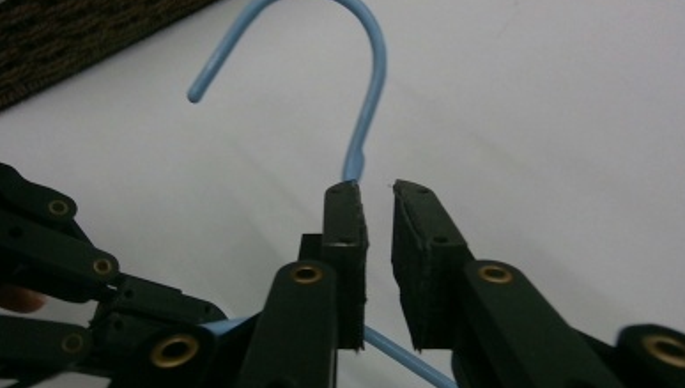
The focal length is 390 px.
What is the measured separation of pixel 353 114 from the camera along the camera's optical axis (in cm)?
24.0

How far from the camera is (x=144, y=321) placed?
12.1cm

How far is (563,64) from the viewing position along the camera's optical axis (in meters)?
0.254

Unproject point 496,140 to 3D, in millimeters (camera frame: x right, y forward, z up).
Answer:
(91, 226, 31)

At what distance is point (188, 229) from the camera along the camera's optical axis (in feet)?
0.674

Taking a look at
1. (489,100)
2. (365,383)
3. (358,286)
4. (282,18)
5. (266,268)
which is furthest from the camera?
(282,18)

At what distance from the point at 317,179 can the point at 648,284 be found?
171 millimetres

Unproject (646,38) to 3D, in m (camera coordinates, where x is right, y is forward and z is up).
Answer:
(0.212, 0.264, 0.108)

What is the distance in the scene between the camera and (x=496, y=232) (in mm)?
198

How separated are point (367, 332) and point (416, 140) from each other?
0.370ft

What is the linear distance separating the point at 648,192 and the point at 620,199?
1.7 cm

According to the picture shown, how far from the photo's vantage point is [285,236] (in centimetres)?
20.1

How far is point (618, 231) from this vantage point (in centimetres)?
19.6

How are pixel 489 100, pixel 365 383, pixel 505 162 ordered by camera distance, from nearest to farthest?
pixel 365 383 < pixel 505 162 < pixel 489 100

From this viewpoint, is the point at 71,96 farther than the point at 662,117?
Yes

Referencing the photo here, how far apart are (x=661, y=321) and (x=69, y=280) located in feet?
0.776

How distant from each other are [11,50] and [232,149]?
0.496ft

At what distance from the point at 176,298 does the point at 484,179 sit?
16.5 cm

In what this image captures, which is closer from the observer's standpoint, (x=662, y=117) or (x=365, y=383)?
(x=365, y=383)

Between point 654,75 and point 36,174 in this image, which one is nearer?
point 36,174

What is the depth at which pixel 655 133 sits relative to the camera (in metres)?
0.224

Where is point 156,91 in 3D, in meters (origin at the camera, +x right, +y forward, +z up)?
(-0.124, 0.256, 0.069)

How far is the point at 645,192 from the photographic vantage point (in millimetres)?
206
